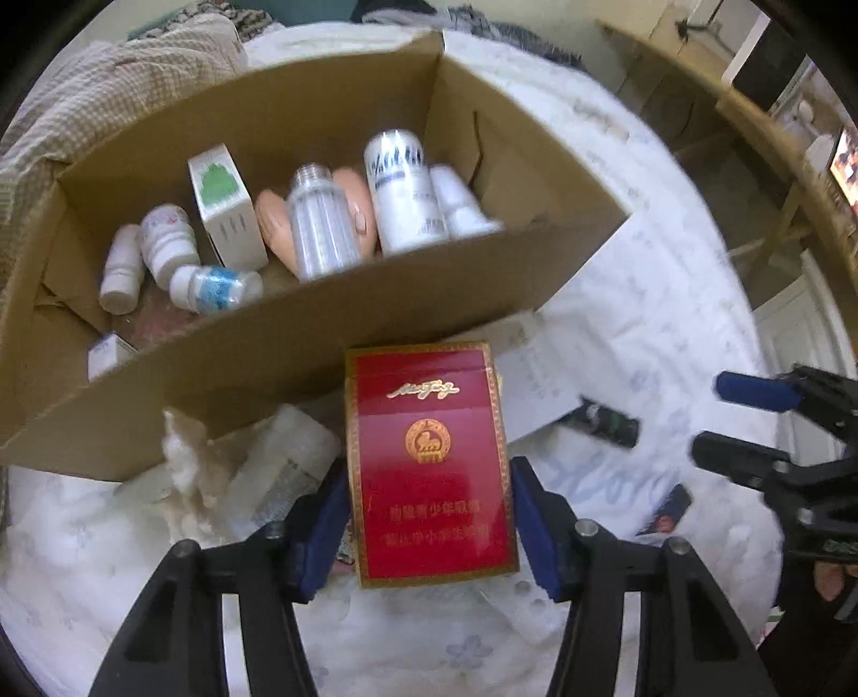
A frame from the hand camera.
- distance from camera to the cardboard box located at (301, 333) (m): 0.089
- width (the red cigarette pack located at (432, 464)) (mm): 54
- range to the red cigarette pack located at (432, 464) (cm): 10.7
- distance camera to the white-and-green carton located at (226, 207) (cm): 12.3
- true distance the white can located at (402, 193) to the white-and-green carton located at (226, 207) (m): 0.092
